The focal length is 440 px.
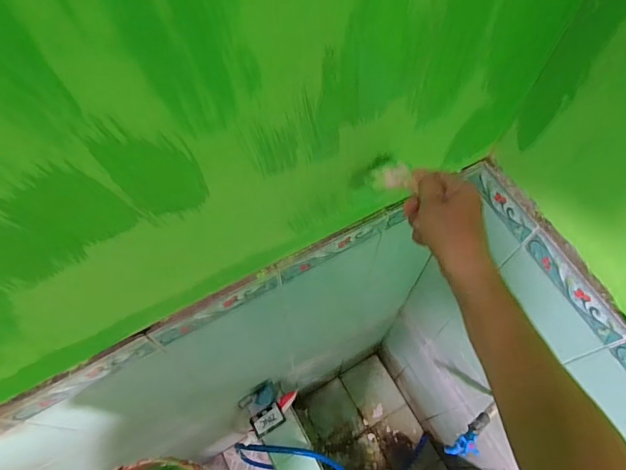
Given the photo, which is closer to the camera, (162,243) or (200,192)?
(200,192)

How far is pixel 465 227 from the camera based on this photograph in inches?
15.33

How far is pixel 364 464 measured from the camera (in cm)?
185.4

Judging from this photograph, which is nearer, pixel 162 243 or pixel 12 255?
pixel 12 255

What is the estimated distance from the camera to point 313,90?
0.397m

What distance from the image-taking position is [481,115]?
2.018 feet

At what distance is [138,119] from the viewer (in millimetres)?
327

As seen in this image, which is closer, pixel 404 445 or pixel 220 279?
pixel 220 279

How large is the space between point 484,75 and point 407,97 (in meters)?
0.125

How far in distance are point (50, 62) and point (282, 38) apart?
0.155 m

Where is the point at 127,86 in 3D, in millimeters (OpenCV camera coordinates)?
(-126, -101, 302)

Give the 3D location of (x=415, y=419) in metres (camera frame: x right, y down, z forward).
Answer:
(0.450, 0.802, 1.897)

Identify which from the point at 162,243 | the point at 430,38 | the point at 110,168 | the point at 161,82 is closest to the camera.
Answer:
the point at 161,82

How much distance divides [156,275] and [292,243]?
19.0 centimetres

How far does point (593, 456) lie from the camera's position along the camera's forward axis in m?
0.335

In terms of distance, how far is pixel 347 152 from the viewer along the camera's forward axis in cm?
50.7

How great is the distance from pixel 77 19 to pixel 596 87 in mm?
566

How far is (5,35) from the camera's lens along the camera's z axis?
0.241 meters

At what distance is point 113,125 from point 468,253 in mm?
303

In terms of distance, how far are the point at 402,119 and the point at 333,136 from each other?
0.095m

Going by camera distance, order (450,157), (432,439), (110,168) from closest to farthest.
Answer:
(110,168) → (450,157) → (432,439)

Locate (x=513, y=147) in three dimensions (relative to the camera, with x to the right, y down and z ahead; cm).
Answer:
(32.1, -14.1, 68.8)

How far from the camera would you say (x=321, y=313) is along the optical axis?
141.1 cm
